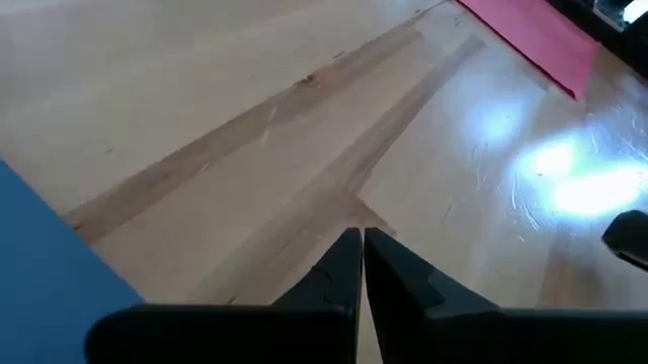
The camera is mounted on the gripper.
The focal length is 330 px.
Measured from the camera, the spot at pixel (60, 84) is 120 millimeters away.
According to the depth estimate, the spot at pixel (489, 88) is 256 millimeters from the camera.
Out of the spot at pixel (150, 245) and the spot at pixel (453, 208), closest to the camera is the spot at pixel (150, 245).
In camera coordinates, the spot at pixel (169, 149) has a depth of 124 millimeters.
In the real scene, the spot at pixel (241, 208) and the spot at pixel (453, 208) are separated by 107 millimeters, point to point.
